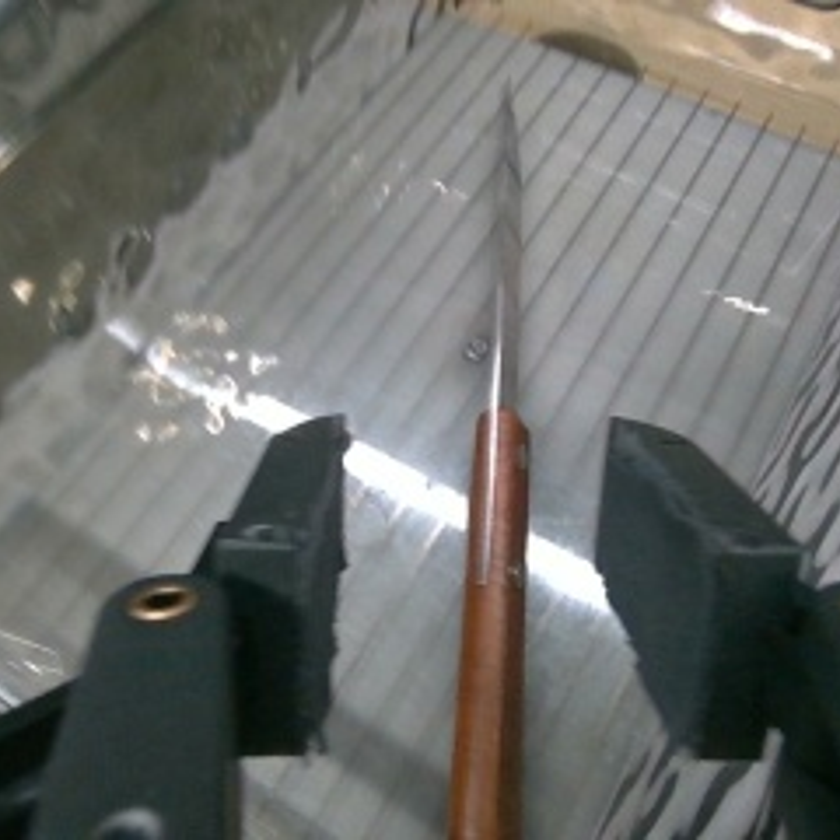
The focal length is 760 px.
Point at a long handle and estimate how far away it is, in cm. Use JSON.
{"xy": [488, 694], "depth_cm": 15.5}
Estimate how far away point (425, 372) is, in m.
0.194
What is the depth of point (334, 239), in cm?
21.3
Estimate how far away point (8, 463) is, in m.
0.175
